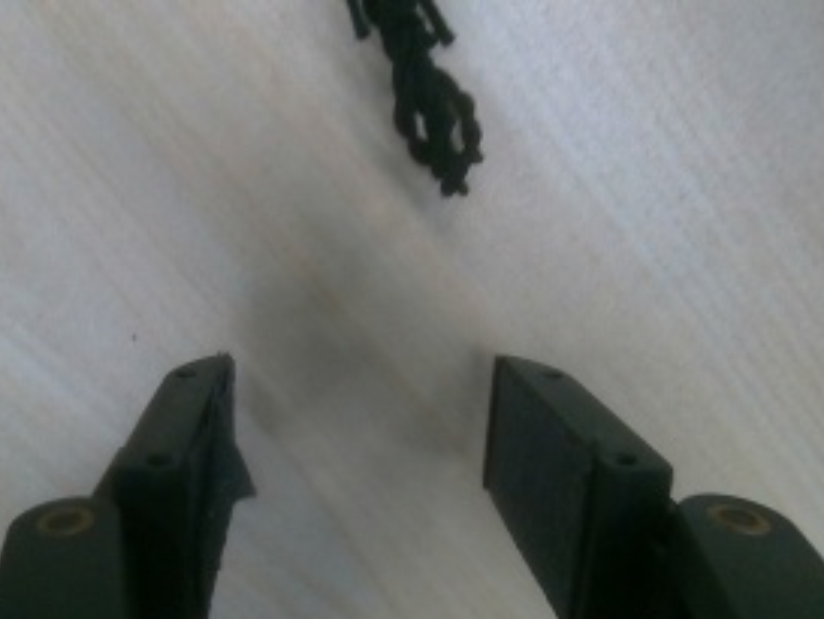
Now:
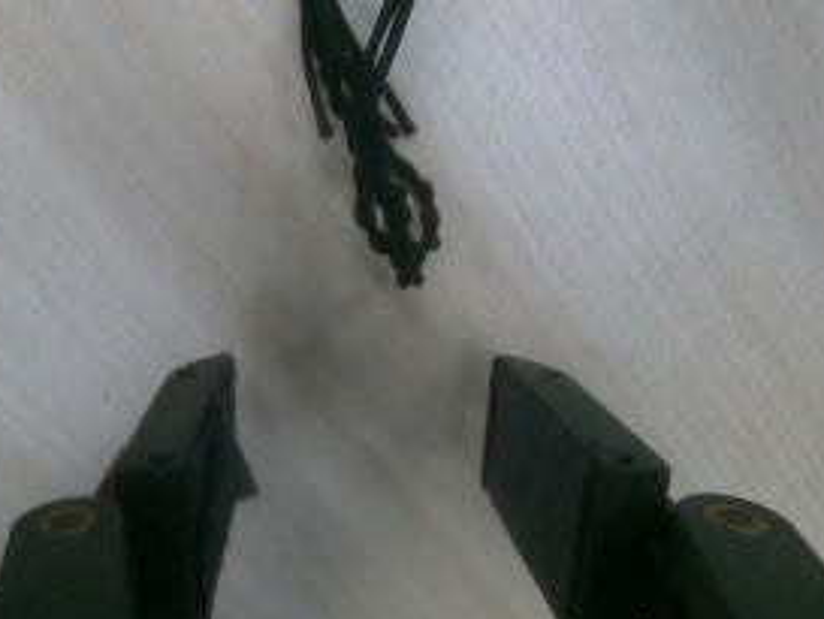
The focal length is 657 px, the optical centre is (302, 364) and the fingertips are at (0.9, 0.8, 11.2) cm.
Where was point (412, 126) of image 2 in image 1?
[449, 33]
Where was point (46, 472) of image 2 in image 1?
[63, 449]
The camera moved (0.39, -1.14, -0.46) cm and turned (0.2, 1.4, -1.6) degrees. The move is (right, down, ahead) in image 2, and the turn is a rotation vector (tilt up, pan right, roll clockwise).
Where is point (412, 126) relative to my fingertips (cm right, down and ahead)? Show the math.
Match in image 1: (449, 33)
Lens distortion: small
With the camera's turn undone = (449, 33) rotated by (-0.2, -1.4, 1.6) degrees = (441, 42)
Shift in y = 42 − 126 = -84 px
Pixels from centre = 42 − 364 = -322 px
Depth = (focal length × move down − pixels from centre × move ahead) / shift = (657 × (-1.14) − (-322) × (-0.46)) / (-84) = (-748.98 − 148.12) / (-84) = -897.1 / (-84) = 10.7 cm
Right of the camera = (x − centre x) × depth / focal length = (412 − 302) × 10.7 / 657 = 1.8 cm
Down from the camera = (y − centre y) × depth / focal length = (126 − 364) × 10.7 / 657 = -3.9 cm
Offset = (right, down, depth) − fingertips = (1.8, -3.9, 10.7) − (0.9, 0.8, 11.2) = (0.9, -4.7, -0.5) cm
Between the fingers? no
